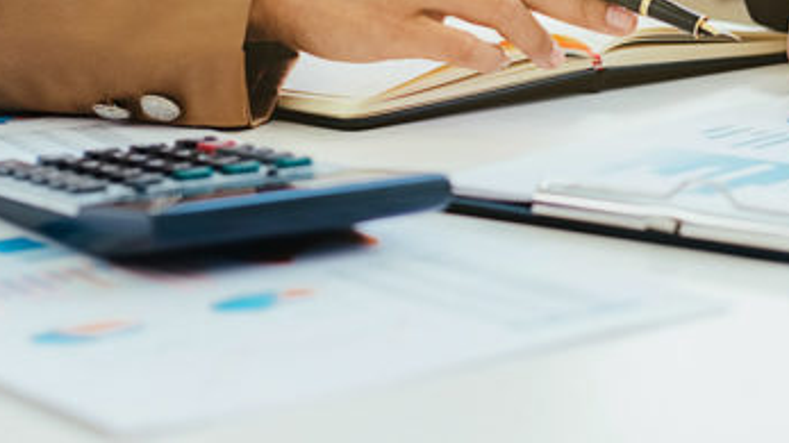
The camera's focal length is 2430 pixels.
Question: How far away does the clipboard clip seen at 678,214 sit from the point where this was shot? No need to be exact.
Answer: 901 mm

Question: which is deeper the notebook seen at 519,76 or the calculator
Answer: The notebook

